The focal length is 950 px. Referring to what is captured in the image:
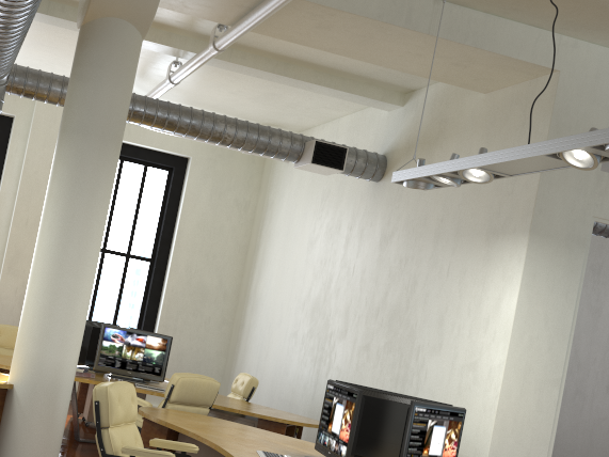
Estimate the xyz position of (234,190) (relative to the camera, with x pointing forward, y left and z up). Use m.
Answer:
(14.68, 1.09, 0.58)

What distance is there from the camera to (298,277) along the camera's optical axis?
1266 centimetres

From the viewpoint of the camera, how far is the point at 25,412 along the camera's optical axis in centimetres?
698

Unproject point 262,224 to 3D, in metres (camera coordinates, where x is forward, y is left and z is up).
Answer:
(14.35, 0.63, 0.06)

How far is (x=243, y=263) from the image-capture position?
1469cm

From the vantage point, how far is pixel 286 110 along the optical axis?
1264 cm

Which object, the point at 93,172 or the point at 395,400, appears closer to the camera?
the point at 395,400

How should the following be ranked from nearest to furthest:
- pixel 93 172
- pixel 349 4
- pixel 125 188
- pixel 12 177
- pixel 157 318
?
1. pixel 93 172
2. pixel 349 4
3. pixel 12 177
4. pixel 157 318
5. pixel 125 188

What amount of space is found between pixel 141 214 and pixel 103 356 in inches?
504

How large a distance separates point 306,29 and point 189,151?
6.34 metres

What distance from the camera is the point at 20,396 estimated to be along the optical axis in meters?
7.00

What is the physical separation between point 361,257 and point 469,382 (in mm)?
2790

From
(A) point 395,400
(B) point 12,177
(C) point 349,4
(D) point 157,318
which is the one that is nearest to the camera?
(A) point 395,400

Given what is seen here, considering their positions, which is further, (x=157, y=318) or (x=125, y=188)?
(x=125, y=188)

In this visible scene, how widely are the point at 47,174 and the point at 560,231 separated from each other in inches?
298

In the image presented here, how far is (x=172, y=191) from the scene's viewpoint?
47.5ft

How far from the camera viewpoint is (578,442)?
566 inches

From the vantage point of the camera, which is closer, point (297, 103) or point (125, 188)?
point (297, 103)

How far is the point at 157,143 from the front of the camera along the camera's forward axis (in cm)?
1424

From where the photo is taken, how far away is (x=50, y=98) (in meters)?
9.66

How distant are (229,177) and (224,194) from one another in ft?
0.91

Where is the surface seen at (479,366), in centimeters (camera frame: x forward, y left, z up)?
(854, -146, -119)

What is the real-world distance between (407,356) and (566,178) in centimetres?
231
